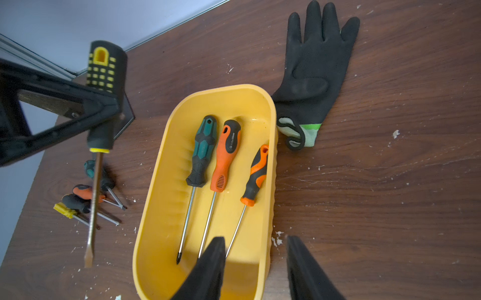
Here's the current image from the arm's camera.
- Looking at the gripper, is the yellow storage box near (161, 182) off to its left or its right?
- Left, that's it.
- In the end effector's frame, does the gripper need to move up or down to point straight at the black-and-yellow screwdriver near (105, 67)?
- To aim directly at the black-and-yellow screwdriver near (105, 67), the end effector must shift, in its own frame, up.
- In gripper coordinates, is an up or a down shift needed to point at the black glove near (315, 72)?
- In the end effector's frame, pointing straight at the black glove near (315, 72) requires the gripper to move up.
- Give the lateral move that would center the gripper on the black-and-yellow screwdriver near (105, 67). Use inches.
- 5.4 in to the left or so.
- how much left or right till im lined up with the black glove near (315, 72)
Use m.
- Something like 0.092 m to the right.
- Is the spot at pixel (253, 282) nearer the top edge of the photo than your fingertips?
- No.
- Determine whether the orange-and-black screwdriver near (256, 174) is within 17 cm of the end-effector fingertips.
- Yes.
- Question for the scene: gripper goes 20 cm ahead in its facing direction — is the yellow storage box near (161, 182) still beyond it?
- No.
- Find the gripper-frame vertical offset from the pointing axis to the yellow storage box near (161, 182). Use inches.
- For the arm to point straight at the yellow storage box near (161, 182), its up/down shift in the end effector's frame is 2.1 in down.
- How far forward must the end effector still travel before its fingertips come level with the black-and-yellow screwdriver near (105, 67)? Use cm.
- The black-and-yellow screwdriver near (105, 67) is 10.6 cm ahead.
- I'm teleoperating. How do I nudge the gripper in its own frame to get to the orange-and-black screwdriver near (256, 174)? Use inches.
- It's 0.2 in to the right, 1.4 in down and 4.9 in forward in the gripper's frame.
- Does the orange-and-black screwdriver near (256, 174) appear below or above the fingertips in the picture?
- The orange-and-black screwdriver near (256, 174) appears above the fingertips in the picture.
